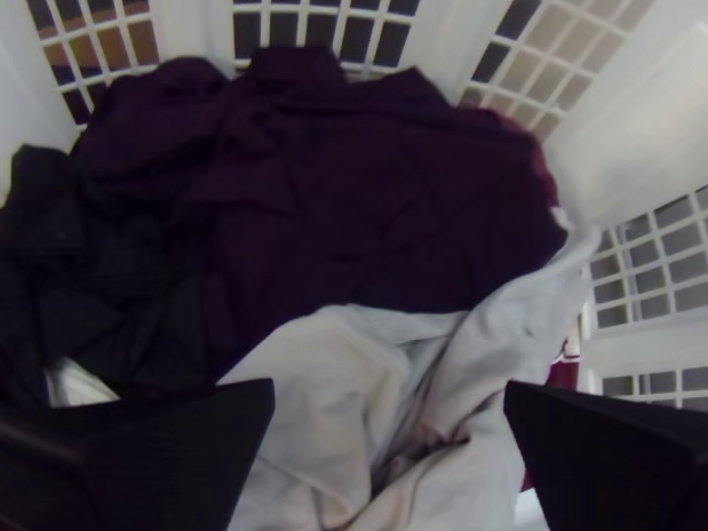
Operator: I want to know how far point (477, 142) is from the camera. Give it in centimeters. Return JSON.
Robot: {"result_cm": 20.9}
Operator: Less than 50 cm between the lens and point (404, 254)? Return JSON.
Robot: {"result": true}
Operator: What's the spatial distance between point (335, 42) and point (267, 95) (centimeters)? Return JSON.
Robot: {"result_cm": 4.8}
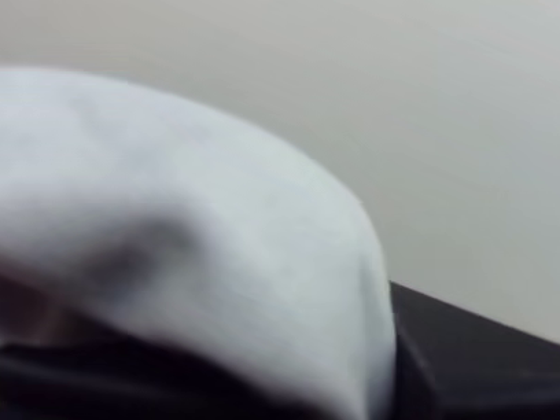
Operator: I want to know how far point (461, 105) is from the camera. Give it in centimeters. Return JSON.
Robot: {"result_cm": 42.6}
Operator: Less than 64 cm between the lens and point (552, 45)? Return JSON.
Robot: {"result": true}
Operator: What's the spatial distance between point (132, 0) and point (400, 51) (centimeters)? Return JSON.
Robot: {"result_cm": 24.8}
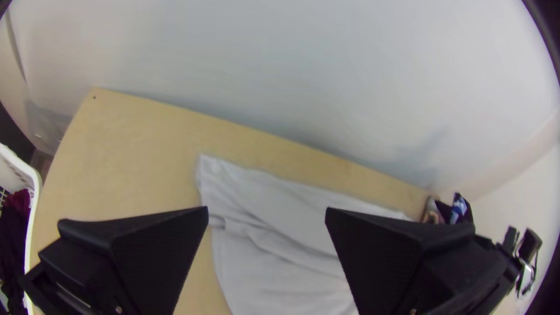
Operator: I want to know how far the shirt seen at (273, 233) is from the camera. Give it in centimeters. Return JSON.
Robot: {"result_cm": 31.8}
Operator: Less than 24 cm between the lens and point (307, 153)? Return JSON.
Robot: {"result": false}
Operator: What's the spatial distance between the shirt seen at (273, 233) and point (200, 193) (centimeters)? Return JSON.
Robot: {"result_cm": 13.5}
